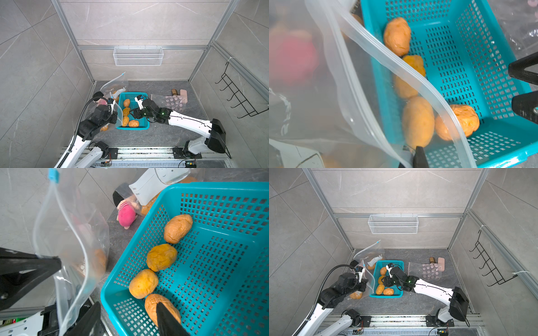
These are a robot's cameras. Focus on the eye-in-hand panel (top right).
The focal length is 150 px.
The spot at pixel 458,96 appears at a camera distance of 13.9 in.
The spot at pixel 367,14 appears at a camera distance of 11.1 in.
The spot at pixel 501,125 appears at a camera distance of 12.4 in.
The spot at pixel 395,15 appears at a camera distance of 14.2 in.
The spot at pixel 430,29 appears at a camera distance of 15.7 in.
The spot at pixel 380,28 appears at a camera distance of 14.4 in.
